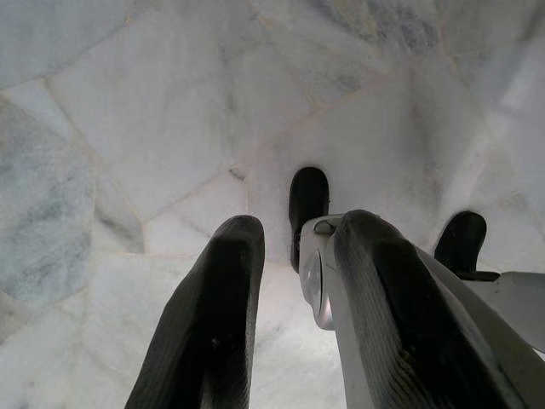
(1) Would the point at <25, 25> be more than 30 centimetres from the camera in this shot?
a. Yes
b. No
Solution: a.
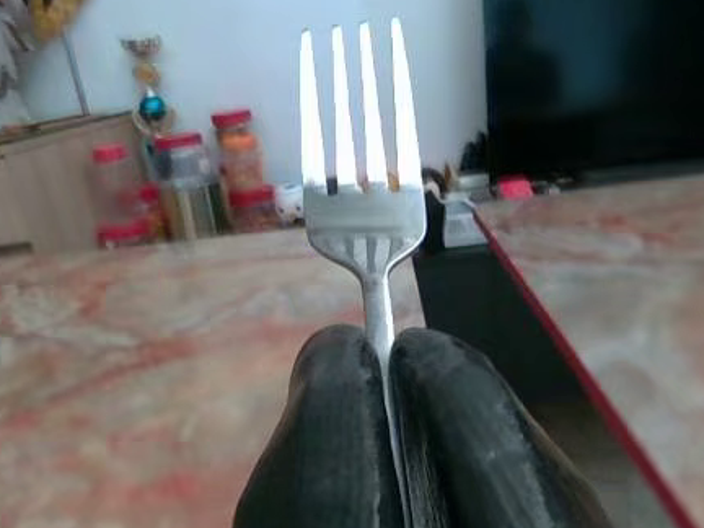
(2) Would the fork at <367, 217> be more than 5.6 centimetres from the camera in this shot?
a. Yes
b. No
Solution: a.
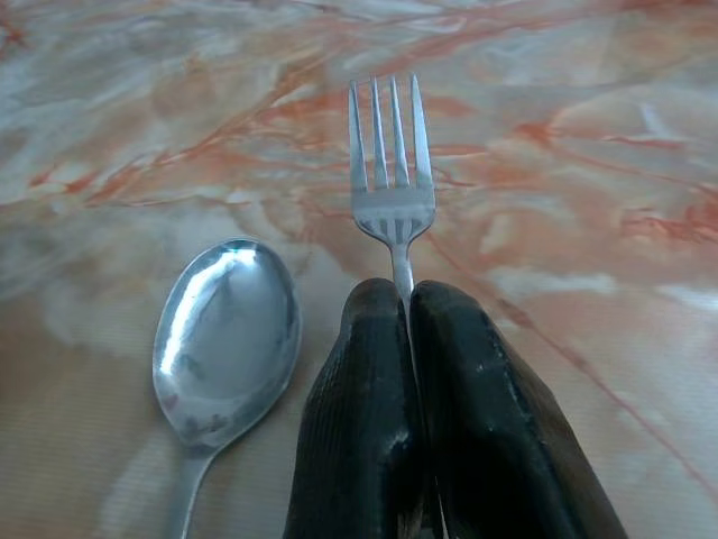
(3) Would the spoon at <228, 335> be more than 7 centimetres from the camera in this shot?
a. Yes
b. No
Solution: a.
